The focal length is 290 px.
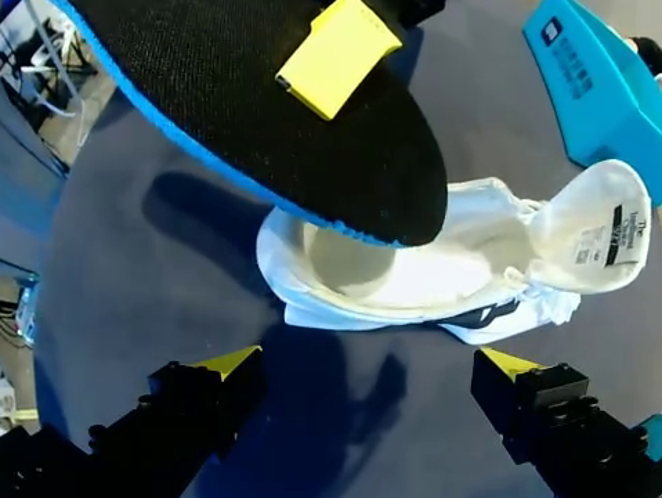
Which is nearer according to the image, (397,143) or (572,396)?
(572,396)

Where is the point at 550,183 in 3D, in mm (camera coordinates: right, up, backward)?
(267, 82, -276)

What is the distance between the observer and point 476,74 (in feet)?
1.032

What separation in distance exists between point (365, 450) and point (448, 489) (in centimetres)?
9.8

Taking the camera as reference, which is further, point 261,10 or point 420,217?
point 420,217

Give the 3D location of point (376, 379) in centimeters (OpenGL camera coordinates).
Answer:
(3.4, -10.5, -21.5)

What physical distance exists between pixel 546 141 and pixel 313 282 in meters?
0.372

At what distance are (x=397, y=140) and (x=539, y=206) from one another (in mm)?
119

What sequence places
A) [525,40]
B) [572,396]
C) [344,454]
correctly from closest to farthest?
[572,396] → [344,454] → [525,40]

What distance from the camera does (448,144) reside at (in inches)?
10.85

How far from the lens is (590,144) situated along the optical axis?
24.8cm

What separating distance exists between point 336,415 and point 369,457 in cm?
4.9

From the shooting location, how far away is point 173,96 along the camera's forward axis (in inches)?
1.90

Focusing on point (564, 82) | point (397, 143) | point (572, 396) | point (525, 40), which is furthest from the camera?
point (525, 40)

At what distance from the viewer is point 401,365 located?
21.8 centimetres

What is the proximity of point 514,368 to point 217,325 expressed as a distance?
0.687 feet

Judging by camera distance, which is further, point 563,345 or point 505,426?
point 563,345

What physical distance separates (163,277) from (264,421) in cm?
14.6

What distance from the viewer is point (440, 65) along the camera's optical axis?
31.1 centimetres

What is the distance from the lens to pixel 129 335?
209 mm

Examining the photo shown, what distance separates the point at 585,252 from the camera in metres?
0.117

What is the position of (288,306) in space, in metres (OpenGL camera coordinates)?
(-0.032, -0.042, -0.210)

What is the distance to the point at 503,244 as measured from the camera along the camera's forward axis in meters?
0.184
